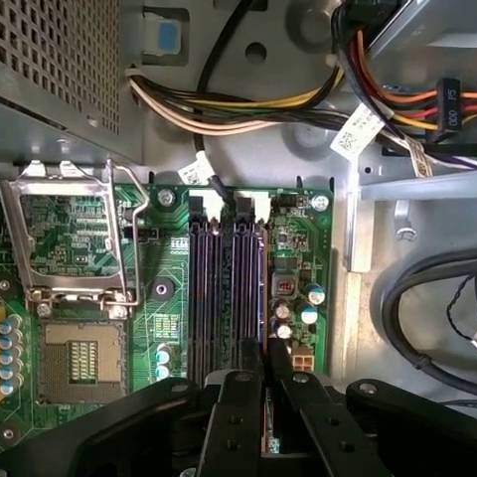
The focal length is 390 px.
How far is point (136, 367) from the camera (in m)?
0.19
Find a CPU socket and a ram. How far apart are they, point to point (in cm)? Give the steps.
CPU socket: at (77, 358), depth ≈ 18.8 cm
Ram: at (264, 287), depth ≈ 17.2 cm
Difference in the image plane ≈ 9.6 cm
Depth difference = 18.8 - 17.2 = 1.6 cm
Distance = √(difference in the image plane² + depth difference²) = √(9.6² + 1.6²) = 9.7 cm
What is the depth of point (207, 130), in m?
0.18
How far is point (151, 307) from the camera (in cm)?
18.8
